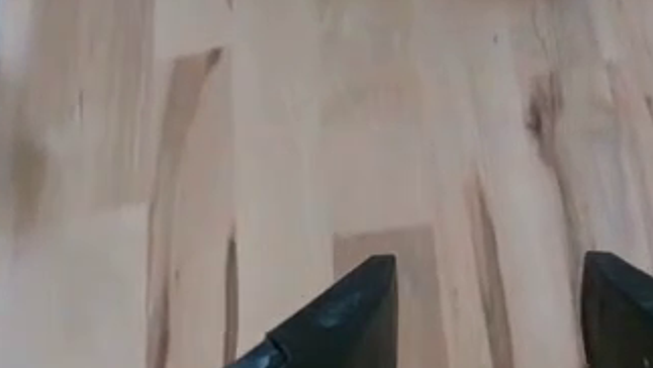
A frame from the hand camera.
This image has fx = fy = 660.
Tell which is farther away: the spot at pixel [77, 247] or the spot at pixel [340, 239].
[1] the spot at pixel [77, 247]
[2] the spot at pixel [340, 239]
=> 1
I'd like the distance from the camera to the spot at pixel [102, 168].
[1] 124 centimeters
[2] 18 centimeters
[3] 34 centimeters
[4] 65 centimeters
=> 3
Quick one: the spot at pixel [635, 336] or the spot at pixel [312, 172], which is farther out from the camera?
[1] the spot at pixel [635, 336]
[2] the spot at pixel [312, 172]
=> 2
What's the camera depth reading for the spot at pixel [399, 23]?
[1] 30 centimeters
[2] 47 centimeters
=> 1
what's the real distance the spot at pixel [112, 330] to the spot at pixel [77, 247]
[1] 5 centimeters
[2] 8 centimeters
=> 1
